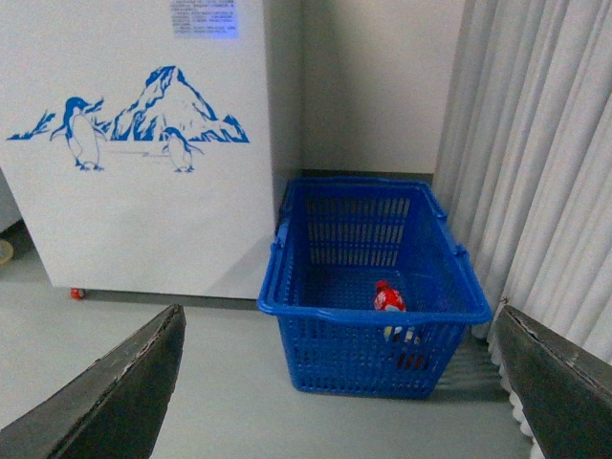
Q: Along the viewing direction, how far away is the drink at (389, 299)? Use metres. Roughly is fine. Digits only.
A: 0.80
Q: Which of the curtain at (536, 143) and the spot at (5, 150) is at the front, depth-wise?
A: curtain at (536, 143)
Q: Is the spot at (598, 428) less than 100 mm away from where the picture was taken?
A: yes
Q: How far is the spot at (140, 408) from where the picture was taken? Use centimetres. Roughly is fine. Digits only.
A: 8
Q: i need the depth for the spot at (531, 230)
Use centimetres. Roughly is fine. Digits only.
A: 60
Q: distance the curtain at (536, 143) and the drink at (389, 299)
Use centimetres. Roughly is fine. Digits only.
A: 40
